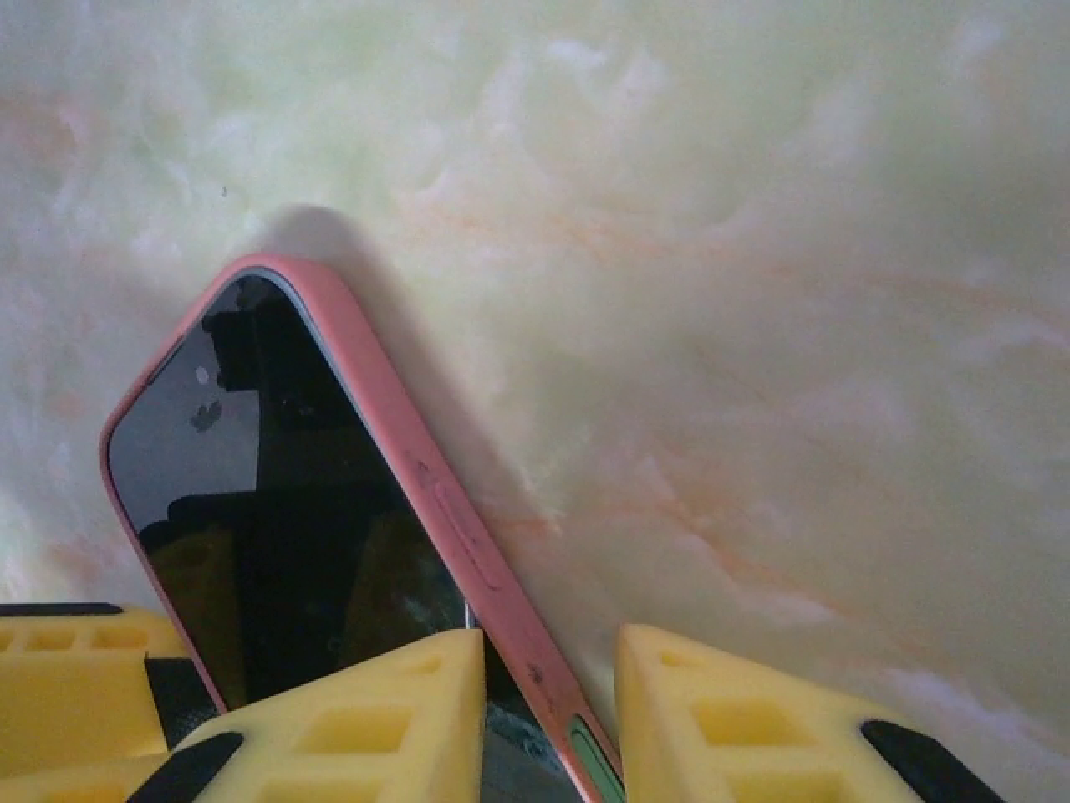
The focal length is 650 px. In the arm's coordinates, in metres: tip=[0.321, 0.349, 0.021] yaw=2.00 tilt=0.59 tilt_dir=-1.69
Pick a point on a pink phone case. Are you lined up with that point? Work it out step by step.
Pink phone case: at (452, 519)
Spot straight below the gripper: (559, 650)
Offset right in the image ≈ -0.017 m
Offset up in the image ≈ 0.019 m
Image right, in the arm's axes = (cos(yaw), sin(yaw)) = (cos(2.00), sin(2.00)) = (-0.416, 0.909)
Image up, in the arm's axes = (-sin(yaw), cos(yaw)) = (-0.909, -0.416)
Move = offset right · image right + offset up · image up = -0.017 · (-0.416, 0.909) + 0.019 · (-0.909, -0.416) = (-0.010, -0.023) m
Target = tip + move = (0.321, 0.349) + (-0.010, -0.023) = (0.311, 0.326) m
Length of the move = √((-0.010)² + (-0.023)²) = 0.025 m
Lined up (within 0.02 m)? 0.025 ≥ 0.02, so no
